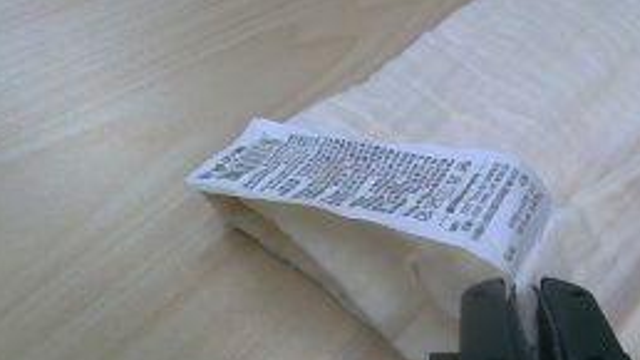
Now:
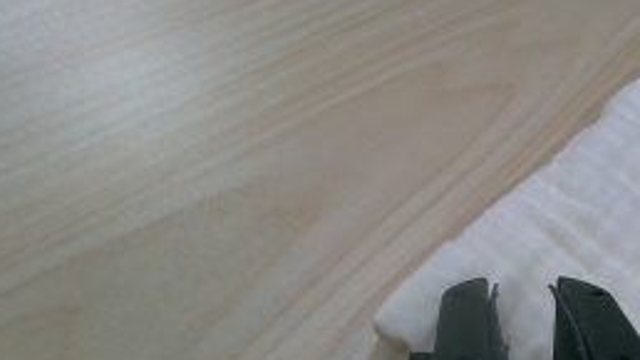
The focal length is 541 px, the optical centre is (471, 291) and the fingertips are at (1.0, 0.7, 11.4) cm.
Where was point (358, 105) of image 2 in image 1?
[219, 58]
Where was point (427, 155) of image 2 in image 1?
[275, 91]
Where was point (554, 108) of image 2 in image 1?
[389, 50]
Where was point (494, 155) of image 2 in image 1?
[333, 87]
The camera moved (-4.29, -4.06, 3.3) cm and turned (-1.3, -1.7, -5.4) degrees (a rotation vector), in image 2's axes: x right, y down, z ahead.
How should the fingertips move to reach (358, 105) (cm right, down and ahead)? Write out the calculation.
Match in image 1: (219, 58)
Lens distortion: small
With the camera's turn undone = (219, 58) rotated by (1.3, 1.7, 5.4) degrees = (259, 24)
Parallax in x = 259 - 358 = -99 px
Pixels from centre = 259 - 471 = -212 px
Depth = (focal length × move right - pixels from centre × move ahead) / parallax = (541 × (-4.29) - (-212) × 3.3) / (-99) = (-2320.89 - (-699.6)) / (-99) = -1621.29 / (-99) = 16.4 cm
Right of the camera = (x - centre x) × depth / focal length = (358 - 471) × 16.4 / 541 = -3.4 cm
Down from the camera = (y - centre y) × depth / focal length = (105 - 291) × 16.4 / 541 = -5.6 cm
From the fingertips = (right, down, depth) - fingertips = (-3.4, -5.6, 16.4) - (1.0, 0.7, 11.4) = (-4.4, -6.3, 5.0) cm
Would the fingertips close on that exact spot? no
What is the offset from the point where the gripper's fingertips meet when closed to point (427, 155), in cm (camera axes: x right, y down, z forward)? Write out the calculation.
Match in image 1: (275, 91)
Lens distortion: small
With the camera's turn undone = (275, 91) rotated by (1.3, 1.7, 5.4) degrees = (311, 62)
Parallax in x = 311 - 427 = -116 px
Pixels from centre = 311 - 471 = -160 px
Depth = (focal length × move right - pixels from centre × move ahead) / parallax = (541 × (-4.29) - (-160) × 3.3) / (-116) = (-2320.89 - (-528)) / (-116) = -1792.89 / (-116) = 15.5 cm
Right of the camera = (x - centre x) × depth / focal length = (427 - 471) × 15.5 / 541 = -1.3 cm
Down from the camera = (y - centre y) × depth / focal length = (155 - 291) × 15.5 / 541 = -3.9 cm
From the fingertips = (right, down, depth) - fingertips = (-1.3, -3.9, 15.5) - (1.0, 0.7, 11.4) = (-2.3, -4.6, 4.1) cm
Would the fingertips close on that exact spot? no
